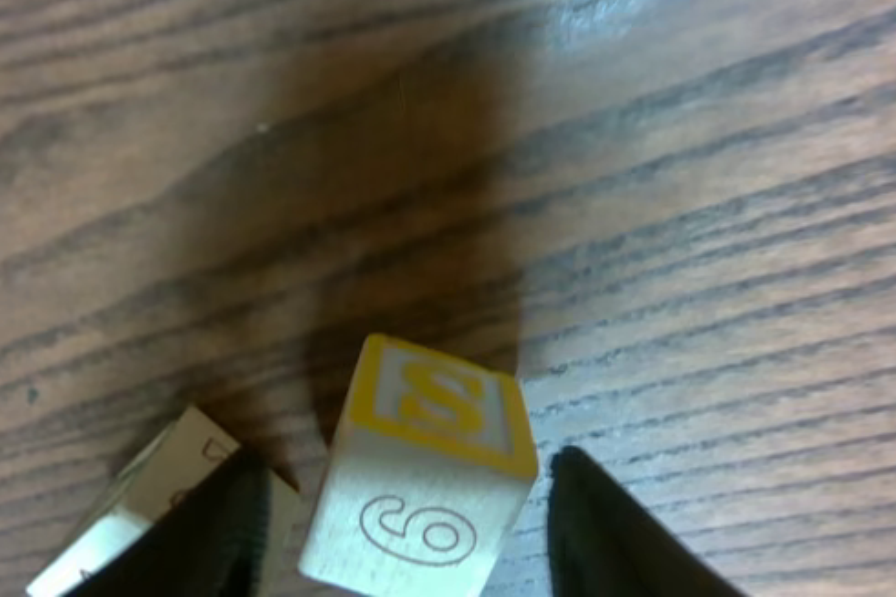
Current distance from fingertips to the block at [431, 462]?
1.4 cm
